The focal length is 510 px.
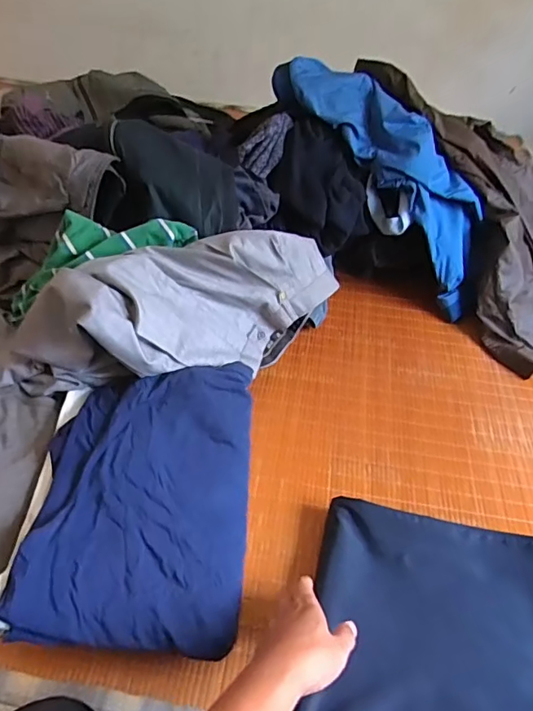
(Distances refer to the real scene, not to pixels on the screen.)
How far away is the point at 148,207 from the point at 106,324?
0.267 metres

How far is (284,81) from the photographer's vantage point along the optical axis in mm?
1020

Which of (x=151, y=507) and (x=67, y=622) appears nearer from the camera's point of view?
(x=67, y=622)

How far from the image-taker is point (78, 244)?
2.645ft

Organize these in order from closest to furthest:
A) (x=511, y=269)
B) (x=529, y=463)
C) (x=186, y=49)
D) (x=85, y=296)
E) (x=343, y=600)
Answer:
1. (x=343, y=600)
2. (x=85, y=296)
3. (x=529, y=463)
4. (x=511, y=269)
5. (x=186, y=49)

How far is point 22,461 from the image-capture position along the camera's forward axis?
0.683m

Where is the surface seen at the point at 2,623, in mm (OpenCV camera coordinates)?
(-267, 271, 514)

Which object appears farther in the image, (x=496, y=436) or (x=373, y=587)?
(x=496, y=436)

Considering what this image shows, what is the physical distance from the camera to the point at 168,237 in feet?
2.611

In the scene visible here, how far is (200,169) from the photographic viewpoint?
2.780 ft

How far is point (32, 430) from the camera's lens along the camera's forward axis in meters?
0.729

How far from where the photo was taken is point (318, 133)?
0.991m

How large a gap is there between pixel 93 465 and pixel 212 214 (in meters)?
0.446

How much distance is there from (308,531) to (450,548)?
179mm

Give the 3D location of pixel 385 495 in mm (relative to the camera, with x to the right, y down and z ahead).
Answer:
(171, 200, 729)

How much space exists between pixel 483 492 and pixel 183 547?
438mm

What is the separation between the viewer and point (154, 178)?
829 mm

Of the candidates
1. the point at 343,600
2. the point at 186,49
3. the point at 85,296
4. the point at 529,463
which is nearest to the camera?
the point at 343,600

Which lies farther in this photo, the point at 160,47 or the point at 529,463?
the point at 160,47

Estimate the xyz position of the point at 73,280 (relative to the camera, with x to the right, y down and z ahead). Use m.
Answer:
(-0.265, -0.104, 0.698)

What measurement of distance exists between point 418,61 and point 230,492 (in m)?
1.482

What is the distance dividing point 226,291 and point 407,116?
513 millimetres

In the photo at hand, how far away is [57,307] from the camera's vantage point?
2.302 ft
